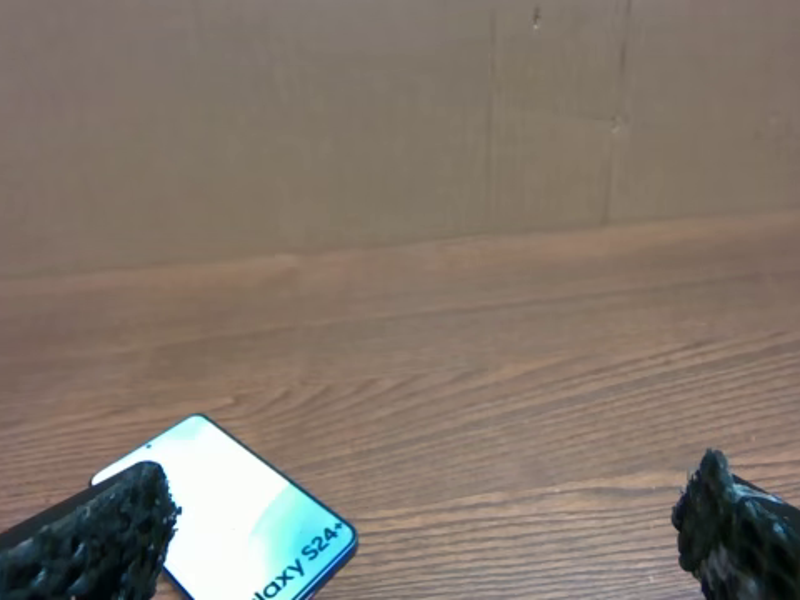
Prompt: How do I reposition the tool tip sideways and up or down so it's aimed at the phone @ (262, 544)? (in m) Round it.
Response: left: 0.09 meters, down: 0.16 meters

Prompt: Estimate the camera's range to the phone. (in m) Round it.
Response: 0.27 meters

